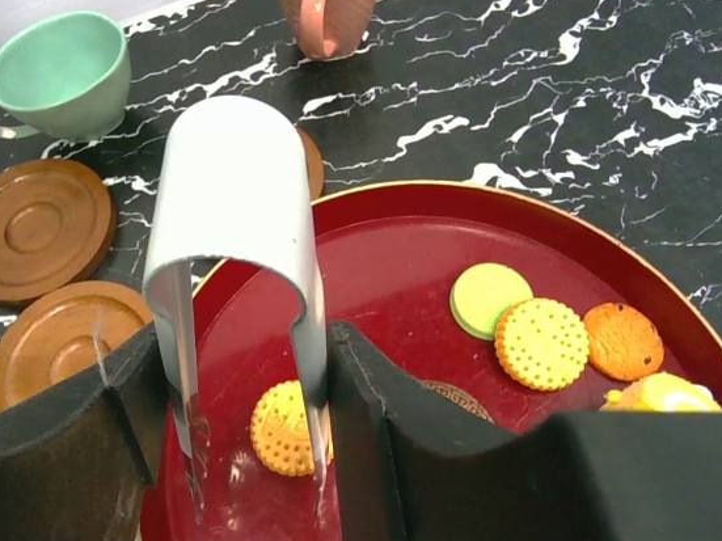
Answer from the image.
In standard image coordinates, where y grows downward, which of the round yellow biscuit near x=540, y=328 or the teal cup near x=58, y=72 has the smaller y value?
the teal cup
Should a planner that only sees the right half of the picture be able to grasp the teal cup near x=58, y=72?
no
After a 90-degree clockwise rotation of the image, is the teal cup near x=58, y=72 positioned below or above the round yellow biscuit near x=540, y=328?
above
